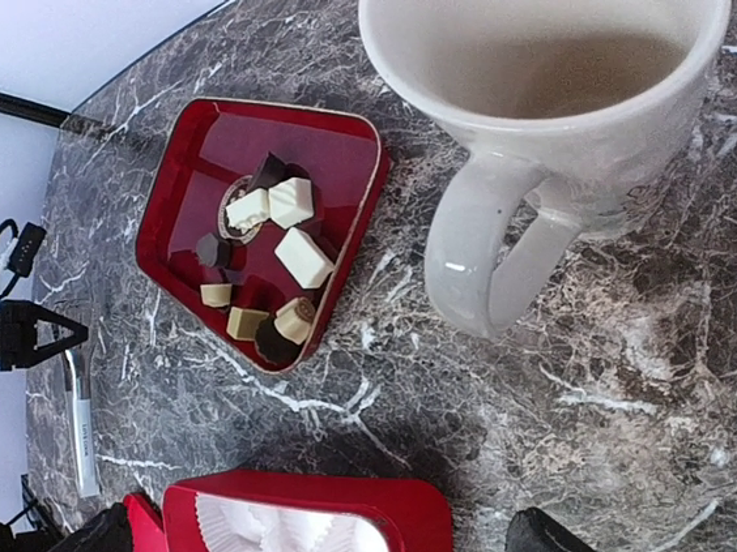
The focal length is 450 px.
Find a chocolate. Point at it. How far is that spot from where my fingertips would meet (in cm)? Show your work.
Where the fingertips would meet: at (319, 541), depth ≈ 9.4 cm
Chocolate: at (276, 349), depth ≈ 26.8 cm
Ahead = object depth − fingertip depth = 26.8 − 9.4 = 17.4 cm
Right of the fingertips ≈ -2.5 cm
Down from the fingertips ≈ -3.1 cm
Total distance = √(ahead² + right² + down²) = √(17.4² + (-2.5)² + (-3.1)²) = 17.8 cm
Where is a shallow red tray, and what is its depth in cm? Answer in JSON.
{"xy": [221, 140], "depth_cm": 35.7}
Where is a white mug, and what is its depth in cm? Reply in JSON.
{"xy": [622, 59], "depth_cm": 12.1}
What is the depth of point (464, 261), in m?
0.098
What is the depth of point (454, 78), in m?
0.114
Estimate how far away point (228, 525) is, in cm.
31.3
